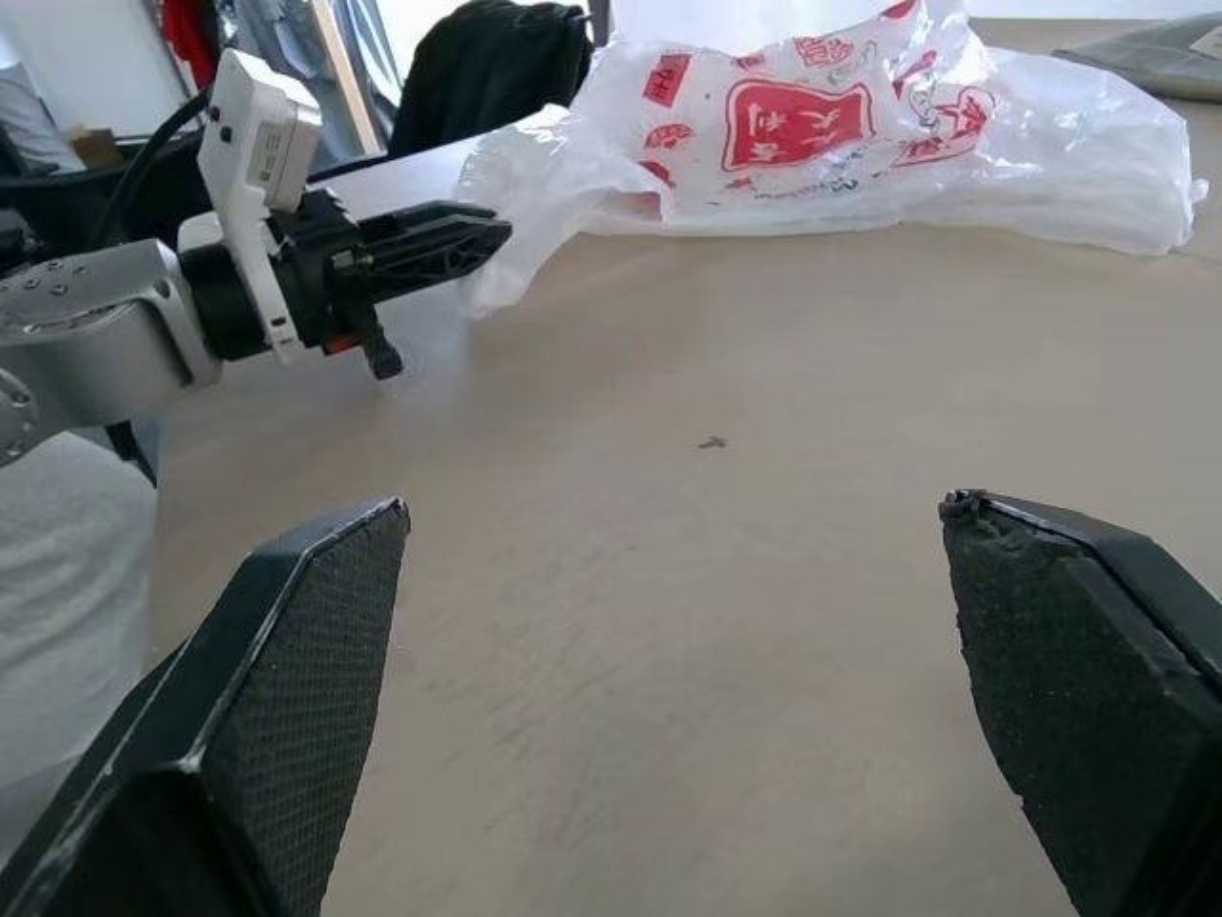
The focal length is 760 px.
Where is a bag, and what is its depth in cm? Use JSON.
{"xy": [881, 123], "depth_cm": 38.1}
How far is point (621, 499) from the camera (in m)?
0.223
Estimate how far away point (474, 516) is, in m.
0.231
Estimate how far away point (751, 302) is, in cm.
30.9
